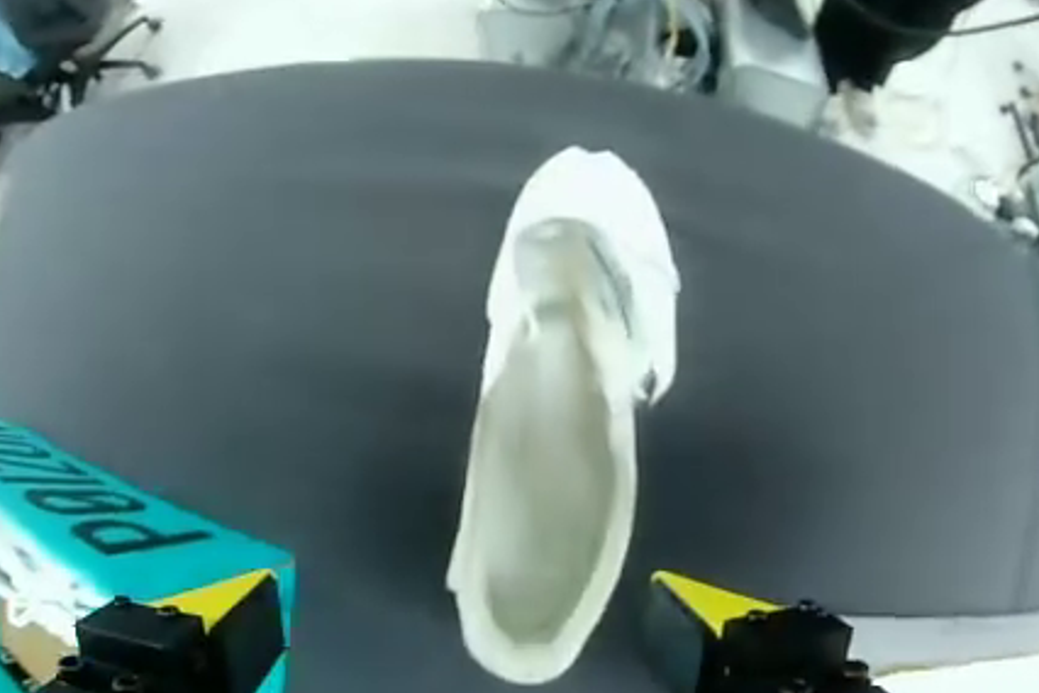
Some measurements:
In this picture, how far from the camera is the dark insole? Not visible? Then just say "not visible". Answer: not visible
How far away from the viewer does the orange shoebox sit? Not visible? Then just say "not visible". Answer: not visible
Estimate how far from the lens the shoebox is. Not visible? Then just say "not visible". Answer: 7.3 inches
